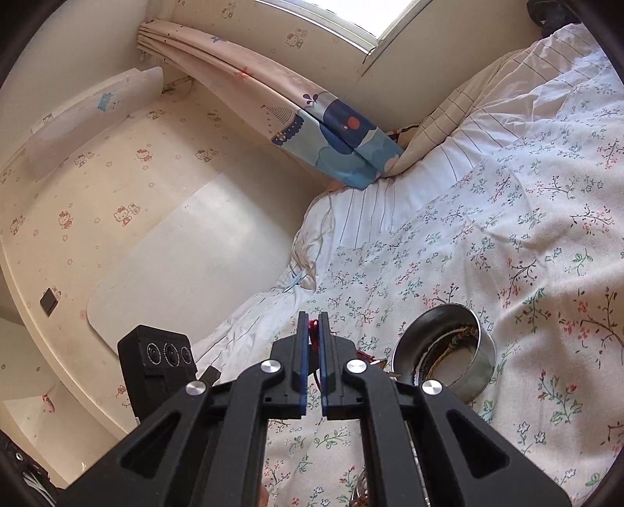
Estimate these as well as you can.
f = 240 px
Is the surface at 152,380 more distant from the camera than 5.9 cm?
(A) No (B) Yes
B
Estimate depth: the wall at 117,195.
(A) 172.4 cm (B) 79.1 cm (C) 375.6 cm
B
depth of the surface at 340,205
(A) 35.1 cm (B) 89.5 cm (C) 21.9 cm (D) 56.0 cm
B
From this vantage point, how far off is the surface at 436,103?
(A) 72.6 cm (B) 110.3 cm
A
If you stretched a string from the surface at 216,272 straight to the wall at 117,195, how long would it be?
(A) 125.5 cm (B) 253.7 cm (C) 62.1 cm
C
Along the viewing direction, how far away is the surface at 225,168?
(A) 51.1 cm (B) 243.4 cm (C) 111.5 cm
C
